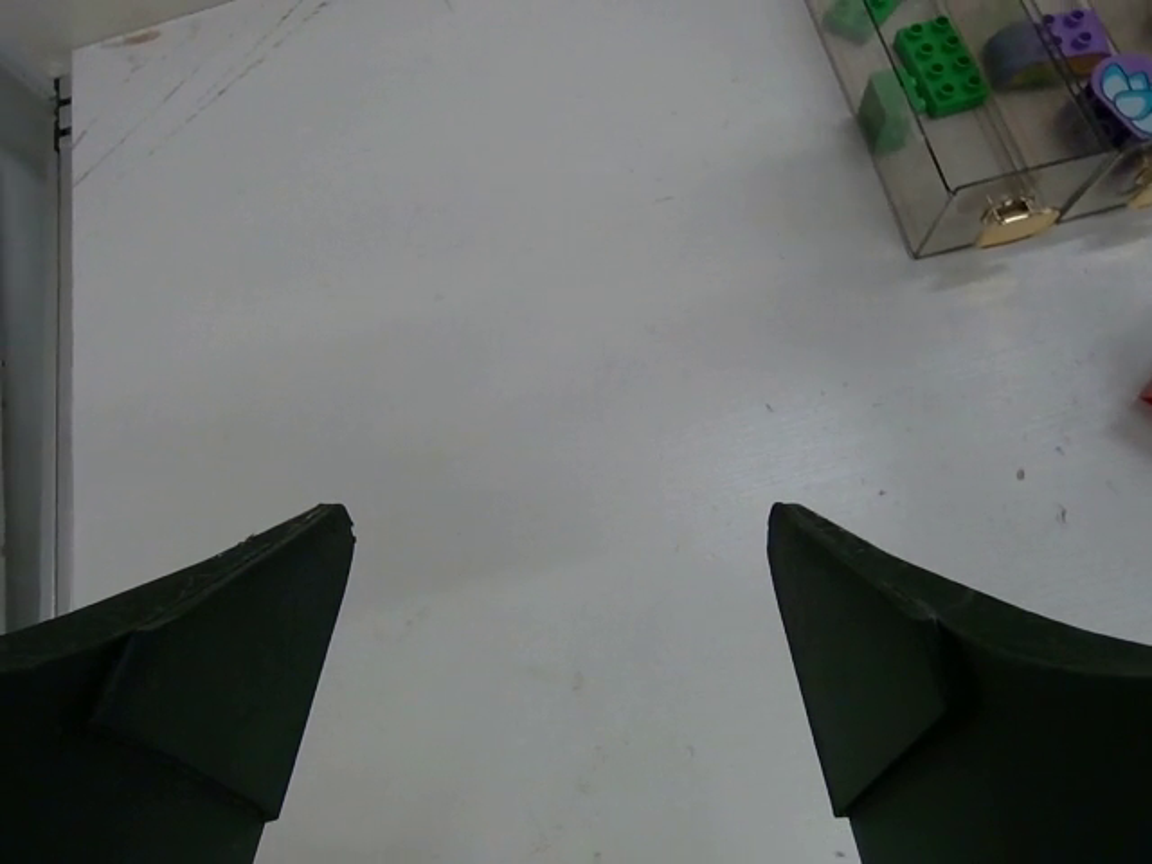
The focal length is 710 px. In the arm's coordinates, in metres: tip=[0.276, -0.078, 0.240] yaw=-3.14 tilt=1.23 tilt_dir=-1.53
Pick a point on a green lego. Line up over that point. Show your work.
Green lego: pixel (929, 45)
Where the gripper would land: (629, 619)
Gap right in the image ≈ 0.198 m
Gap up in the image ≈ 0.338 m
Image right, in the arm's axes = (cos(yaw), sin(yaw)) = (cos(-3.14), sin(-3.14)) = (-1.000, -0.002)
Image up, in the arm's axes = (-sin(yaw), cos(yaw)) = (0.002, -1.000)
Move = gap right · image right + gap up · image up = 0.198 · (-1.000, -0.002) + 0.338 · (0.002, -1.000) = (-0.197, -0.338) m
Goal = tip + move = (0.276, -0.078) + (-0.197, -0.338) = (0.079, -0.416) m
Length of the move = √((-0.197)² + (-0.338)²) = 0.391 m
Lined up before moving (within 0.02 m)? 0.391 ≥ 0.02, so no
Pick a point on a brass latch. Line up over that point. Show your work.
Brass latch: pixel (1014, 220)
Where the gripper would land: (629, 619)
Gap right in the image ≈ 0.206 m
Gap up in the image ≈ 0.190 m
Image right, in the arm's axes = (cos(yaw), sin(yaw)) = (cos(-3.14), sin(-3.14)) = (-1.000, -0.002)
Image up, in the arm's axes = (-sin(yaw), cos(yaw)) = (0.002, -1.000)
Move = gap right · image right + gap up · image up = 0.206 · (-1.000, -0.002) + 0.190 · (0.002, -1.000) = (-0.206, -0.190) m
Goal = tip + move = (0.276, -0.078) + (-0.206, -0.190) = (0.070, -0.268) m
Length of the move = √((-0.206)² + (-0.190)²) = 0.280 m
Lined up before moving (within 0.02 m)? 0.280 ≥ 0.02, so no
